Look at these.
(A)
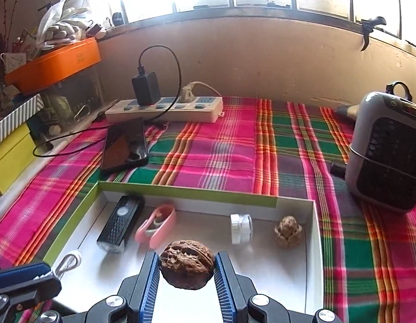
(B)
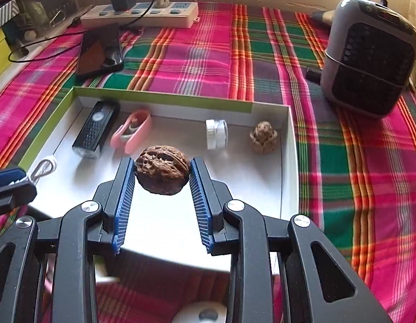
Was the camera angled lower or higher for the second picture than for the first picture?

lower

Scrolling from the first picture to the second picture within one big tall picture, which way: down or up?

down

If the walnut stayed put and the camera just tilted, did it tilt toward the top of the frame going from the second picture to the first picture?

yes

